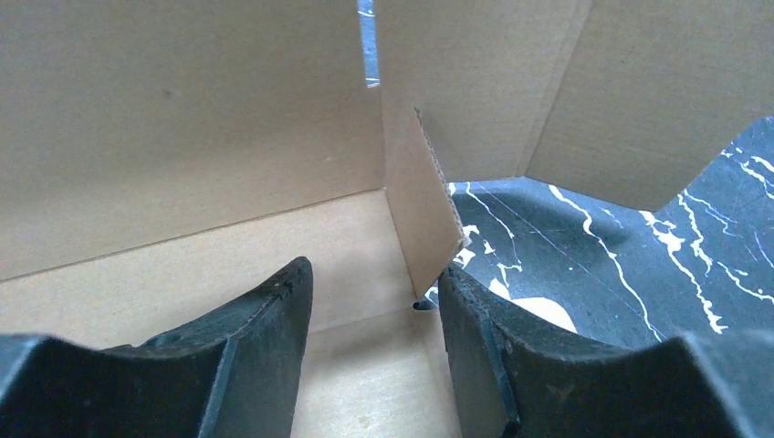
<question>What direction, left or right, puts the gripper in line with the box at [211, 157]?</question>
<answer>I'd say left.</answer>
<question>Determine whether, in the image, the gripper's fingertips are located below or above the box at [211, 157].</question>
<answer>The gripper's fingertips appear below the box at [211, 157] in the image.</answer>
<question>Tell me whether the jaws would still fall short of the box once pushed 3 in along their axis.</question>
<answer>no</answer>
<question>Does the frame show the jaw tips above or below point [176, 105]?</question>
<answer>In the frame, the jaw tips are below point [176, 105].</answer>
